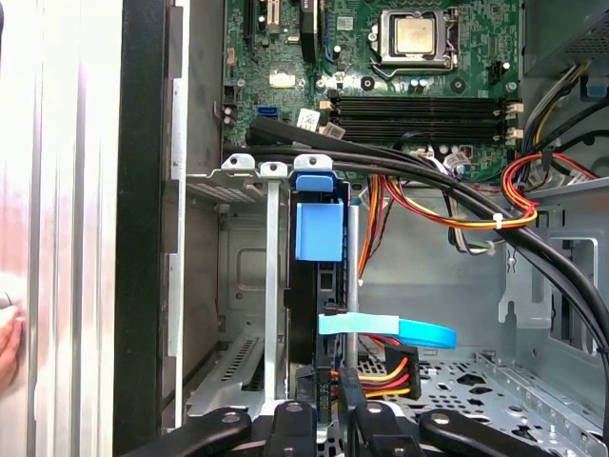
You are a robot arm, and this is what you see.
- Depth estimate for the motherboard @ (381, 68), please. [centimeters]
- 31.0 centimeters
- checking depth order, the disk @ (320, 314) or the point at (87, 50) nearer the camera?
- The disk @ (320, 314)
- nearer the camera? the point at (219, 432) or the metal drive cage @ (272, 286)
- The point at (219, 432)
